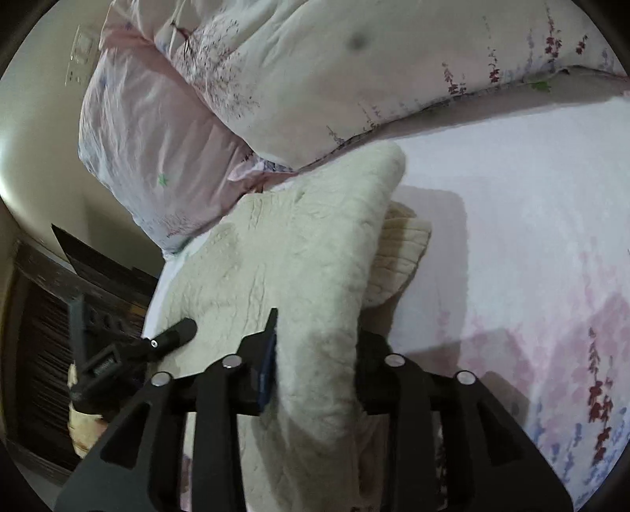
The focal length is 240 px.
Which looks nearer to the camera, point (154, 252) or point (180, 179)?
point (180, 179)

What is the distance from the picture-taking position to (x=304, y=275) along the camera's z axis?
0.350ft

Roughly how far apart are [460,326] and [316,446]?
0.262 feet

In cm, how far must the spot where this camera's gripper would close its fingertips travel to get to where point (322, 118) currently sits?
15.9

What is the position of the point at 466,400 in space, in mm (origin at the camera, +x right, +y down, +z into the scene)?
(48, 45, 55)

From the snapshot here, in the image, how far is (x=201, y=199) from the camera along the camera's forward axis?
0.32 metres

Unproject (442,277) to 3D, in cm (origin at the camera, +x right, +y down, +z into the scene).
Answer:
(6.5, 1.0, 11.0)

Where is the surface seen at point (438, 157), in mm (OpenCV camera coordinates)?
(86, -70, 141)

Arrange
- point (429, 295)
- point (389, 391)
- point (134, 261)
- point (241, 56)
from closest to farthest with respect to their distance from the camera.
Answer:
point (389, 391) < point (429, 295) < point (241, 56) < point (134, 261)

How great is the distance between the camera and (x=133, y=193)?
0.33 meters

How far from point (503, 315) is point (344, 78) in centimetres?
17.3

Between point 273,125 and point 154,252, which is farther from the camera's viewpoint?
point 154,252

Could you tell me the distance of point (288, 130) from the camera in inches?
7.77

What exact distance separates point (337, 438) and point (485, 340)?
0.07 m

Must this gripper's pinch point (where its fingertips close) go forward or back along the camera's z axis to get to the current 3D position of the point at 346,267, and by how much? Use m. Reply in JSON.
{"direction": "back", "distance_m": 0.036}

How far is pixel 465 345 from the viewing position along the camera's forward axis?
0.09 metres

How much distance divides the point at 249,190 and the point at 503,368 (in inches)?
13.57

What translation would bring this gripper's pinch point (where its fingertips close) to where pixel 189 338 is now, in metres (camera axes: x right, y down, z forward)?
(-0.102, 0.029, 0.042)

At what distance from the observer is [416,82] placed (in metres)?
0.13

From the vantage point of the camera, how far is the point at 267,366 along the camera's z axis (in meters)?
0.08

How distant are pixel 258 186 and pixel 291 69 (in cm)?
19.4

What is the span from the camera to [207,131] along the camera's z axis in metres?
0.27

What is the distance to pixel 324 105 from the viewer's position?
16.2cm

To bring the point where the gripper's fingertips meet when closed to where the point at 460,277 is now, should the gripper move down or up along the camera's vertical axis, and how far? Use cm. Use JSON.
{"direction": "up", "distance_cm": 2.7}

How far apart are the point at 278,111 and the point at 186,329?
0.20 m

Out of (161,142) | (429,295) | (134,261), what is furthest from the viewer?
(134,261)

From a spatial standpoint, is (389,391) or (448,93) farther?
(448,93)
